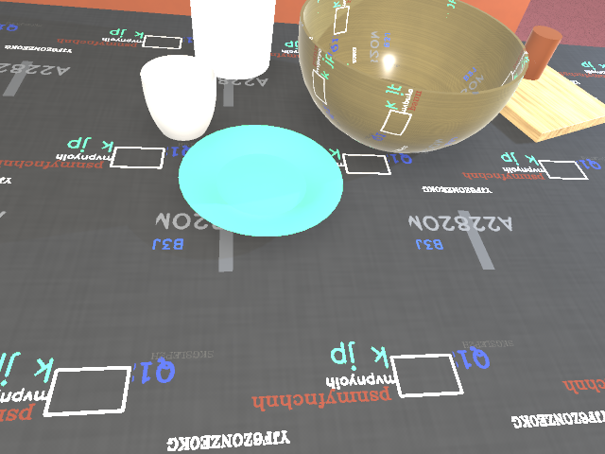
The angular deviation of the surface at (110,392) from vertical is 90°.
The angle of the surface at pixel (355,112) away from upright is 12°.
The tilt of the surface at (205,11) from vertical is 1°.
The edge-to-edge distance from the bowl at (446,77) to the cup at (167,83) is 8.5 centimeters.
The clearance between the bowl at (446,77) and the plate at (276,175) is 2.8 centimeters.
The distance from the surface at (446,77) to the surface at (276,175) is 27.1 centimeters.
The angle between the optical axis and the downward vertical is 42°.
